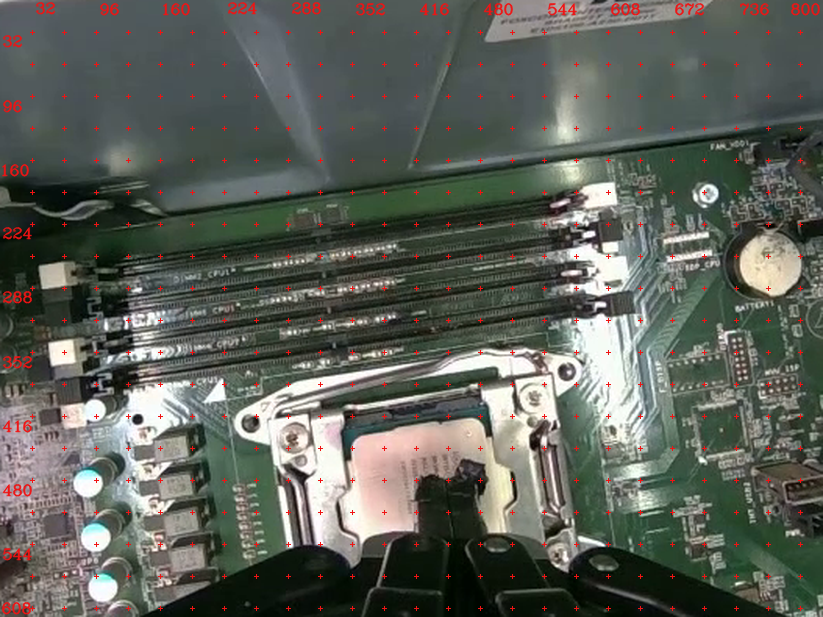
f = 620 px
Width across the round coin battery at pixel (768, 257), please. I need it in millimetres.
23mm
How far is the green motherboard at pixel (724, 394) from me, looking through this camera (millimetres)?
192mm
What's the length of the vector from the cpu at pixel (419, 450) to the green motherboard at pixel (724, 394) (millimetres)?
97mm
